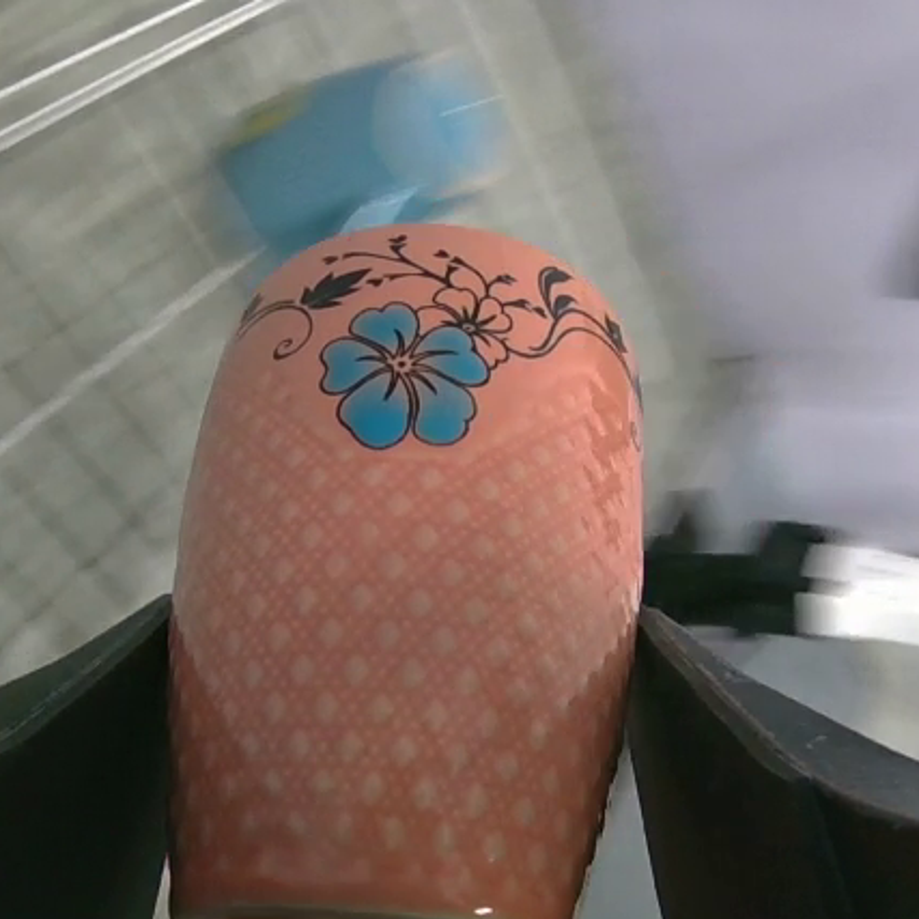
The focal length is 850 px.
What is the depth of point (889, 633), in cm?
60.2
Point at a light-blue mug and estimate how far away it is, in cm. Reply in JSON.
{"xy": [375, 145], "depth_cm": 33.6}
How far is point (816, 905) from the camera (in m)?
0.070
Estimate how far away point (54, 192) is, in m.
0.364
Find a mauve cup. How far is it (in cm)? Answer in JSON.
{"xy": [403, 618], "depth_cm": 10.2}
